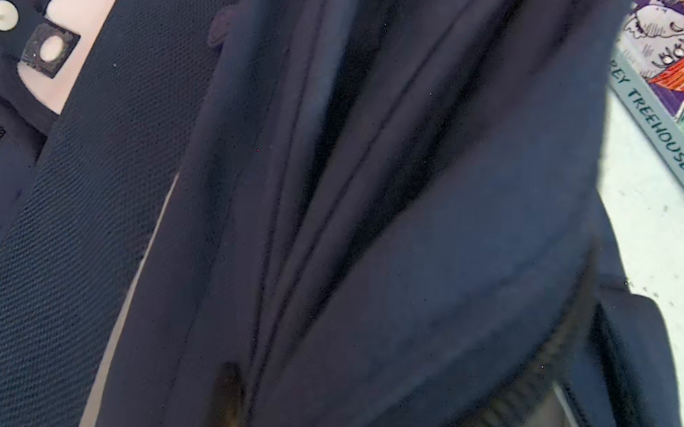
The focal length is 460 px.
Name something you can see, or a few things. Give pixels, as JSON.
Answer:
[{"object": "backpack", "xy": [363, 154]}]

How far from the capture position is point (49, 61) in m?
0.21

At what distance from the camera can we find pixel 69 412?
149 millimetres

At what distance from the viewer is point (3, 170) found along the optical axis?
20.7 cm

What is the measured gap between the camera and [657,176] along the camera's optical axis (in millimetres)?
296

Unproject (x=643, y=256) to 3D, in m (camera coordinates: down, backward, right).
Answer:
(0.017, -0.290, 0.152)

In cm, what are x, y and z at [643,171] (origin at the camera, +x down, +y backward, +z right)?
(-2.6, -29.6, 15.9)

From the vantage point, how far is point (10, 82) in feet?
0.71

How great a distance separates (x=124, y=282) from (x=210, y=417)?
90mm

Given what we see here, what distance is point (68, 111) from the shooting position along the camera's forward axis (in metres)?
0.17

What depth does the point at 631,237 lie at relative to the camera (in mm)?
291

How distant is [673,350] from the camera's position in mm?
285
